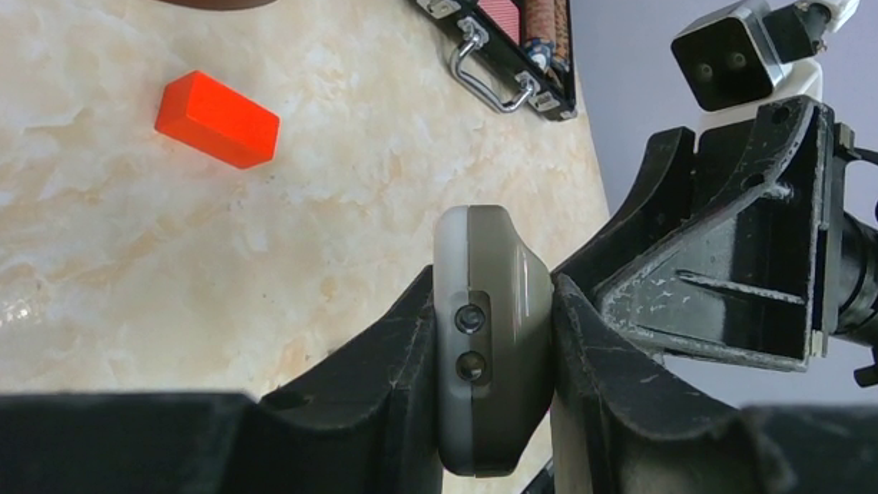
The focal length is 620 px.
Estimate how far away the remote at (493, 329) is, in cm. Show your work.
Physical size ≈ 4.7 cm
Edges: (493, 205), (493, 476)
Apparent size = 476 − 205 = 271 px
Depth = focal length × physical size / apparent size = 620 × 4.7 / 271 = 10.8 cm
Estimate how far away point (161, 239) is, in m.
0.283
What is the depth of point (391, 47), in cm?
46.7
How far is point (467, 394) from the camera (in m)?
0.104
